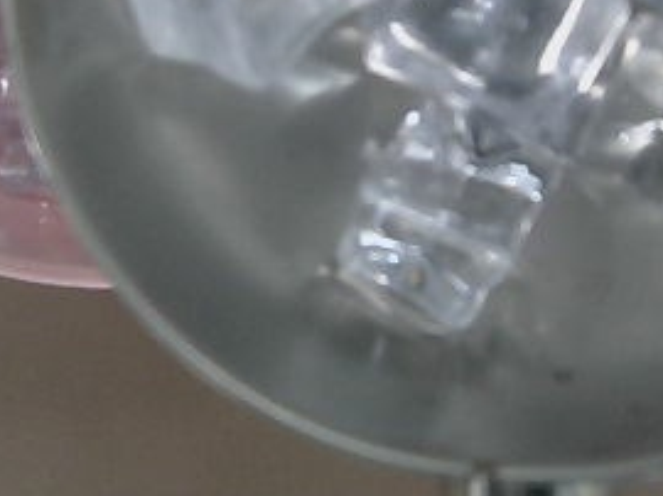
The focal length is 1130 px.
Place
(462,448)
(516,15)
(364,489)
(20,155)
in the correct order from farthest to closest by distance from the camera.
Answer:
(364,489)
(20,155)
(516,15)
(462,448)

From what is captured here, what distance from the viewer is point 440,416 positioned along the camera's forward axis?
0.417 feet

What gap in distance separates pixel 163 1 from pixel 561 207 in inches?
2.40

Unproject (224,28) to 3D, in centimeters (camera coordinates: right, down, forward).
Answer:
(-1.5, -3.0, 15.4)

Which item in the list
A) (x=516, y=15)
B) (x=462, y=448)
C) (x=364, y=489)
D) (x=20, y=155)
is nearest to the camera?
(x=462, y=448)

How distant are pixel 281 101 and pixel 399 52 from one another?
0.057ft

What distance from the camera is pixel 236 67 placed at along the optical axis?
0.506ft

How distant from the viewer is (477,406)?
128 mm

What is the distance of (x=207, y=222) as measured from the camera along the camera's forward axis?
0.150m

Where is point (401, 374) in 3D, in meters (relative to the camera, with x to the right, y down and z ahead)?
(0.008, 0.015, 0.134)

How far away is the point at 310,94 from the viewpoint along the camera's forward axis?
153mm

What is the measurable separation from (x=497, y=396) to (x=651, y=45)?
0.055 metres

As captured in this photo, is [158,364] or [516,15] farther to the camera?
[158,364]

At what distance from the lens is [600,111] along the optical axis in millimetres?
151

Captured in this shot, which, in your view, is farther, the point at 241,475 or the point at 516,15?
the point at 241,475

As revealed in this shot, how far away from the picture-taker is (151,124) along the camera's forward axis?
155mm

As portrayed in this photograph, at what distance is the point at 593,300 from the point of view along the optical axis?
0.465 feet

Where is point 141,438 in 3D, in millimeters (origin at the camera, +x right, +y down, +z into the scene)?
(-49, 49, 306)

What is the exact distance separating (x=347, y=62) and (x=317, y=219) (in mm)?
22

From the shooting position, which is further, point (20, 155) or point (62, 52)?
point (20, 155)

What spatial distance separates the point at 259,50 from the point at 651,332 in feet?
0.209

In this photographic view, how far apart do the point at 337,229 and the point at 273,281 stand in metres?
0.011

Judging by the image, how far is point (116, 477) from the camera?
1.006 ft
